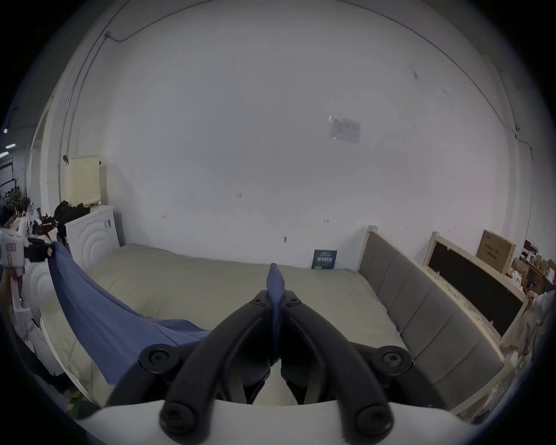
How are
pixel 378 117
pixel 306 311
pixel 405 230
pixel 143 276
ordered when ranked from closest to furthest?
1. pixel 306 311
2. pixel 143 276
3. pixel 378 117
4. pixel 405 230

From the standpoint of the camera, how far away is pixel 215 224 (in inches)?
45.97

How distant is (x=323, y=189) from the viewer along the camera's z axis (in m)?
1.072

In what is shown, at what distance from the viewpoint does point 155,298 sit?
64.6 centimetres

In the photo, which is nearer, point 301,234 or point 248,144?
point 248,144

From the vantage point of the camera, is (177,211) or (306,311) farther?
(177,211)

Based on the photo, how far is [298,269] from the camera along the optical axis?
1156mm

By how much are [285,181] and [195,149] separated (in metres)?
0.702

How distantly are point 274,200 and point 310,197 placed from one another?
0.808ft

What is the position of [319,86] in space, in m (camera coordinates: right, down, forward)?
(0.288, -0.940, 0.859)

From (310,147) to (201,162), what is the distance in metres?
0.765

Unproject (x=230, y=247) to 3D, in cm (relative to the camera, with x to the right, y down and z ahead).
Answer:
(-36.7, 18.6, 121.2)

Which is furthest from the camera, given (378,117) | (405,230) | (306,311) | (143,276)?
(405,230)

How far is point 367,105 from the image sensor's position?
0.871 meters

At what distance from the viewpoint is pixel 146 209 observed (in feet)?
3.792

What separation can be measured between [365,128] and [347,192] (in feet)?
1.617

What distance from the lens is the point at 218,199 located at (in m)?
1.115

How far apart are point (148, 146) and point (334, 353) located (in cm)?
162.0

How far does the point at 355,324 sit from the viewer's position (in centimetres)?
62.9

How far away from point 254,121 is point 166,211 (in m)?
0.981

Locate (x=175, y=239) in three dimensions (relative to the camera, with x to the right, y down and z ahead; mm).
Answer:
(-863, 137, 1215)

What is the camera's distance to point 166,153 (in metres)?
1.024
